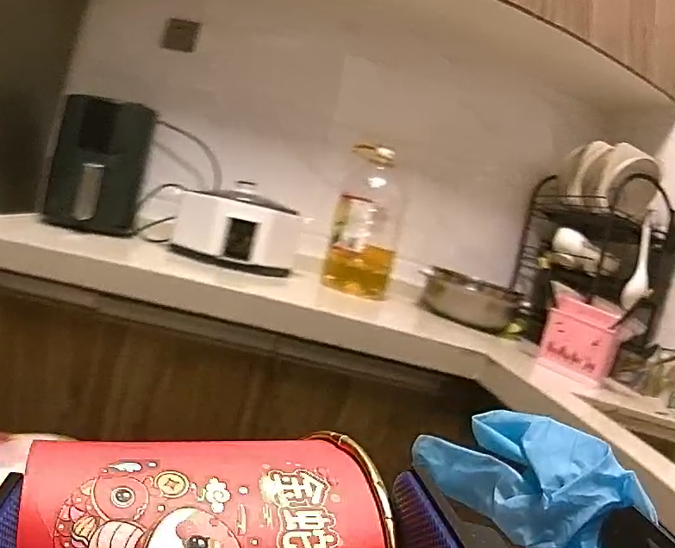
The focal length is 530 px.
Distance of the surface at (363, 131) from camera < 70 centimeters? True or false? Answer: false
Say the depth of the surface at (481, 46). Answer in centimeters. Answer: 136.3 centimeters
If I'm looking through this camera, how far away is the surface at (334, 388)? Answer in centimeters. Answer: 85.7 centimeters
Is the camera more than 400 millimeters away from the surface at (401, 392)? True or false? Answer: true
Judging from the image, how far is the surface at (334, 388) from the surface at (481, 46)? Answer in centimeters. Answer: 106.5 centimeters
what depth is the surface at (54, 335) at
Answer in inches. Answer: 30.0 inches
